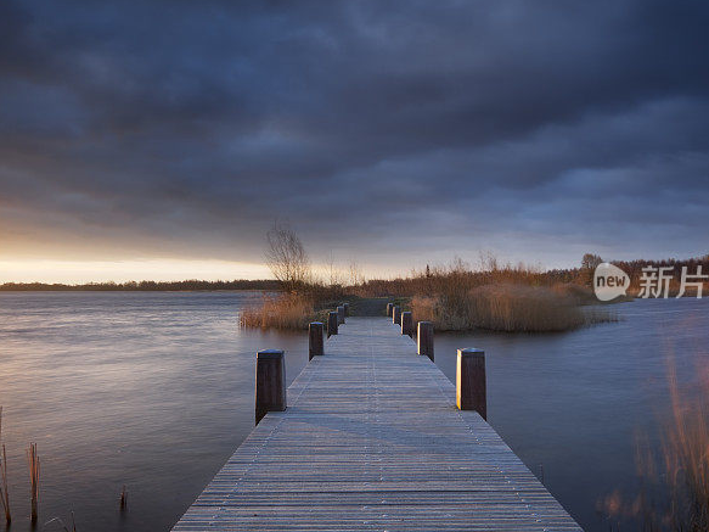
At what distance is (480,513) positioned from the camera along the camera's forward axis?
337cm

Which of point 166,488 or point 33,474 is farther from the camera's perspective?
point 166,488

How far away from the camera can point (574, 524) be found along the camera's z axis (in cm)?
320

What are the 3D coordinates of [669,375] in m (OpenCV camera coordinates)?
(7.03, 2.45, 12.65)

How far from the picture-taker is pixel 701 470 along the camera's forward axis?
4.88 m

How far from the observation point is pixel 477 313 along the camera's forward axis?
61.7 ft

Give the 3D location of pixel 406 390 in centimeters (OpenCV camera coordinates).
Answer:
(67, 158, 734)

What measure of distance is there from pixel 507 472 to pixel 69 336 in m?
25.7

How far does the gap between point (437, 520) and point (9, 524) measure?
13.5 feet

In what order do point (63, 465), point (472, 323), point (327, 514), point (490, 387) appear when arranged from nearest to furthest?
point (327, 514)
point (63, 465)
point (490, 387)
point (472, 323)

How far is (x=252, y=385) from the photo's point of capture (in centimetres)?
1286

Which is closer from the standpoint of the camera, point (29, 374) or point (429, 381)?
point (429, 381)

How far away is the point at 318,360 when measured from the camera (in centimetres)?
999

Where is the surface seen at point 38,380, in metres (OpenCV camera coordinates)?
(-7.66, 2.79, 14.37)

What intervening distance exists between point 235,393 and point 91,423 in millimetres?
3003

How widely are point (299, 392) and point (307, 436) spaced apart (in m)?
2.09

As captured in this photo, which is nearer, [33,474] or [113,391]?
[33,474]

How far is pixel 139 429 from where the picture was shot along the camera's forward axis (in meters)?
9.20

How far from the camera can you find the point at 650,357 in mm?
15079

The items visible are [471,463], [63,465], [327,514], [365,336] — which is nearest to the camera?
[327,514]

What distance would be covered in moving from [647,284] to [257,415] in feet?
127

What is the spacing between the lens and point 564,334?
18.9m

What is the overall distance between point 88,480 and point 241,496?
12.9 feet
